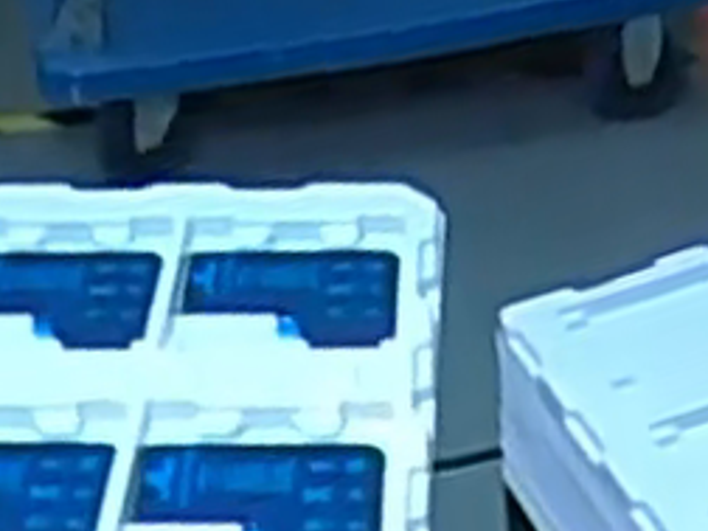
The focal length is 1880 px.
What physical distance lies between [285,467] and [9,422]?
109 mm

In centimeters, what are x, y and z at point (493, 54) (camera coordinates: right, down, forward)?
(15.1, -22.9, 207.7)

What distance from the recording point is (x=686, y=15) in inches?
81.78

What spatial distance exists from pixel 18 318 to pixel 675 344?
1.071ft

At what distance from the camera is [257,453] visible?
2.234ft

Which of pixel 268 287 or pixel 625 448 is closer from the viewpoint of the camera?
pixel 268 287

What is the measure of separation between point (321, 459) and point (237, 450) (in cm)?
3.3

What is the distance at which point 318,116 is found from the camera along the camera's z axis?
2.09m

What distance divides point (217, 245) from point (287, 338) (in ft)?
0.23

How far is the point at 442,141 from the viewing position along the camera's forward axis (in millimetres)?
2094

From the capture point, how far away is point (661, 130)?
2.11 m

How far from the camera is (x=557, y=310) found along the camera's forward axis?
923 millimetres

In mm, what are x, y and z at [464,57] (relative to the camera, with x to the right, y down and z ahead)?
(121, -226, 2079)

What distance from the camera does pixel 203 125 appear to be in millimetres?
2095

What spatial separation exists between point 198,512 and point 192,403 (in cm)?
5.8

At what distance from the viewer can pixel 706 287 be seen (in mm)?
931

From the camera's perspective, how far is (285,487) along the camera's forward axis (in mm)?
663

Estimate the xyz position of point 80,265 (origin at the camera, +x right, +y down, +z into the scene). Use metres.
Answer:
(-0.115, 0.000, 0.785)

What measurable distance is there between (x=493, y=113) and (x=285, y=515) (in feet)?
4.84
